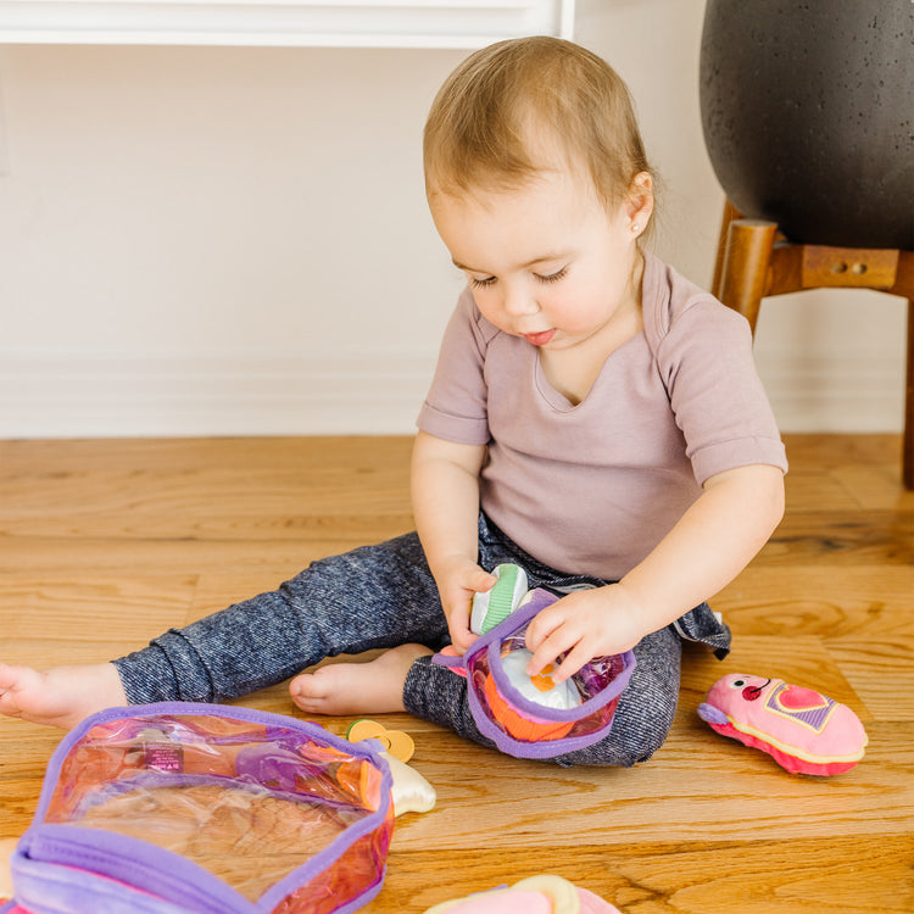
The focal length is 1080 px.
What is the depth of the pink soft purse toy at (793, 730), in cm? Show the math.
Endpoints: (711, 685), (859, 760)
Real size ≈ 13.2 cm
Size in the image = √((859 − 711)² + (760 − 685)²) = 166 px
Distance from the camera = focal length × real size / size in the image = 1080 × 13.2 / 166 = 85.9 cm
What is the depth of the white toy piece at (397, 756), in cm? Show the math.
Endpoints: (367, 719), (427, 812)
Real size ≈ 8.2 cm
Size in the image = √((427 − 367)² + (812 − 719)²) = 111 px
Distance from the camera = focal length × real size / size in the image = 1080 × 8.2 / 111 = 79.8 cm
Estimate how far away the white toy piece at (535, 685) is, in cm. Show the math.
Endpoints: (501, 656), (575, 707)
Real size ≈ 6.4 cm
Size in the image = √((575 − 501)² + (707 − 656)²) = 90 px
Distance from the camera = focal length × real size / size in the image = 1080 × 6.4 / 90 = 76.8 cm
